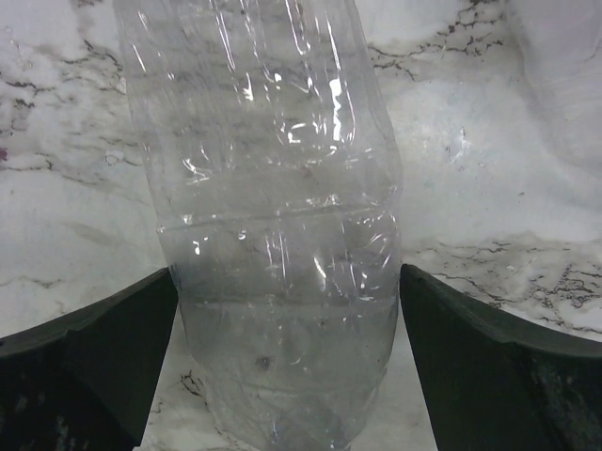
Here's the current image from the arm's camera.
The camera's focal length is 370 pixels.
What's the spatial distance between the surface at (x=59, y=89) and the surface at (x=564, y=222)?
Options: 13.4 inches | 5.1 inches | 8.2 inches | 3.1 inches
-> 8.2 inches
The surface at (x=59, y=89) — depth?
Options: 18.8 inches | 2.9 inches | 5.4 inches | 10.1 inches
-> 5.4 inches
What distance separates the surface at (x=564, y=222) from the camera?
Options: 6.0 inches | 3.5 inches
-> 6.0 inches
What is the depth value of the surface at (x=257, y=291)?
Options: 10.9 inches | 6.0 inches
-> 6.0 inches
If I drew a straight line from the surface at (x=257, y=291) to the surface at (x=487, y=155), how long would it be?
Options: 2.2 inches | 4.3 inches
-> 4.3 inches
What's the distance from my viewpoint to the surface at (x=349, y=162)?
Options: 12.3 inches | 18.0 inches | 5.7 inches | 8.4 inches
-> 5.7 inches
